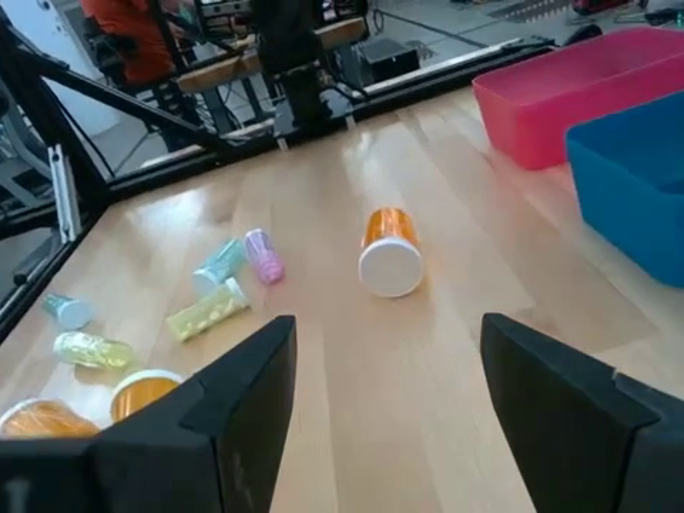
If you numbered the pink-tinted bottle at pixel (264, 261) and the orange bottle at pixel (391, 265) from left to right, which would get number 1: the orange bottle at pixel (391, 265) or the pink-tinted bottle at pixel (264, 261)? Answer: the pink-tinted bottle
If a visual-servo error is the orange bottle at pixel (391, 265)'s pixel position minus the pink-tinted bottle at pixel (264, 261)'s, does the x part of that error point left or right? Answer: right
